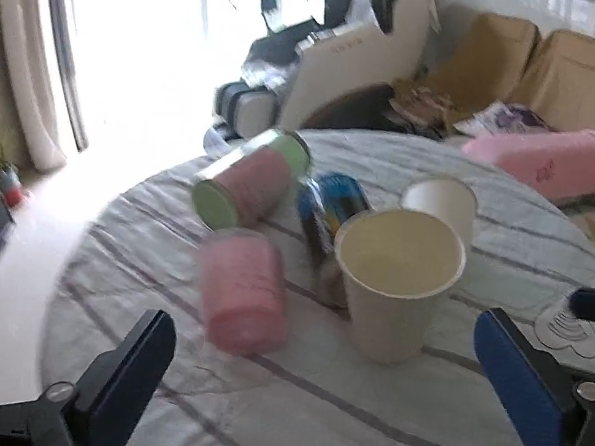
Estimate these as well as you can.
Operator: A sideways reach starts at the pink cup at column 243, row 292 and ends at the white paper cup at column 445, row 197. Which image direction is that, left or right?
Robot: Right.
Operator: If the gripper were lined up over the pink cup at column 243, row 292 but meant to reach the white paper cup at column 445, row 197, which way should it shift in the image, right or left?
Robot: Right.
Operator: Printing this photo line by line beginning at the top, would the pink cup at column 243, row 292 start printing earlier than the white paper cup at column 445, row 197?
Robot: No.
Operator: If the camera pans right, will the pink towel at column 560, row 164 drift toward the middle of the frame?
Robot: Yes.
